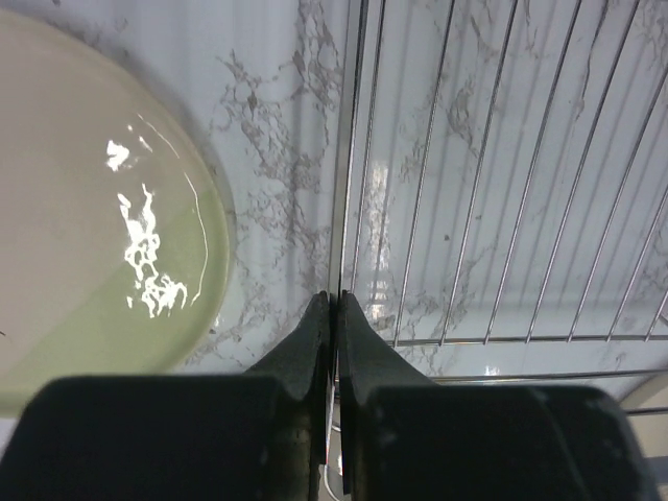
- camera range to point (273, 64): 20 centimetres
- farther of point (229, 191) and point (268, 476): point (229, 191)
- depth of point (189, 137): 20 centimetres
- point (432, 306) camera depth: 27 centimetres
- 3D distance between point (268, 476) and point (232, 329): 22 centimetres
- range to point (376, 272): 25 centimetres
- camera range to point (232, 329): 25 centimetres
